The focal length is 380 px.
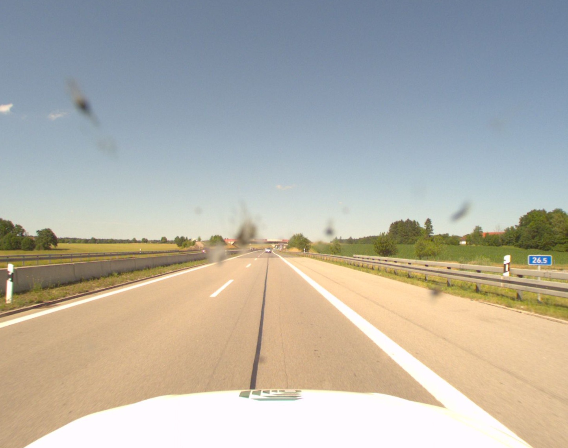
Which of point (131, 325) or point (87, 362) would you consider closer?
point (87, 362)

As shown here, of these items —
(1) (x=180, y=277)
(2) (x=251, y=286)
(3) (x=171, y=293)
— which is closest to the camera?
(3) (x=171, y=293)

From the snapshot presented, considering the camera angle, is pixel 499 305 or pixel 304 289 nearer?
pixel 499 305

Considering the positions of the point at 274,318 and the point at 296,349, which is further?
the point at 274,318

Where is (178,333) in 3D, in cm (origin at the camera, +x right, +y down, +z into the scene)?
(-189, 194, 661)

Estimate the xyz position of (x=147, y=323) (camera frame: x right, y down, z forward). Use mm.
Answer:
(-2761, 1990, 7456)

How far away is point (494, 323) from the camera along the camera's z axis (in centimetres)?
742

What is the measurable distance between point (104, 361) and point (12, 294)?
6.97 metres

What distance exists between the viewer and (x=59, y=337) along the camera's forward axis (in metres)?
6.34

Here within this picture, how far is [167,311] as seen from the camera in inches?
350

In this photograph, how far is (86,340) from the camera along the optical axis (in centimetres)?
610

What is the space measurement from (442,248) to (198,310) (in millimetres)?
73144

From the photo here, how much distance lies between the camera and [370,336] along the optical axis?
6.57 m

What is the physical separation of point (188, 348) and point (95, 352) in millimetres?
1332

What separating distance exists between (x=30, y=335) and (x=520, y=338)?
327 inches

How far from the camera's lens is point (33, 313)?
28.3ft

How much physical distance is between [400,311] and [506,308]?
2513 mm

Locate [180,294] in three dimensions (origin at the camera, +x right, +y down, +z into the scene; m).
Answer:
(-3.40, 2.29, 12.15)

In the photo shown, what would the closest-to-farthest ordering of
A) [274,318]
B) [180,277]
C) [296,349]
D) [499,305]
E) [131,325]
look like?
[296,349]
[131,325]
[274,318]
[499,305]
[180,277]

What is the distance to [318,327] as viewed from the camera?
23.4 feet

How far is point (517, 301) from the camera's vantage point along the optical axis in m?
9.50

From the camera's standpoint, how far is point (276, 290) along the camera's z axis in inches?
520

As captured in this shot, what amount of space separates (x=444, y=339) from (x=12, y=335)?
7430 mm
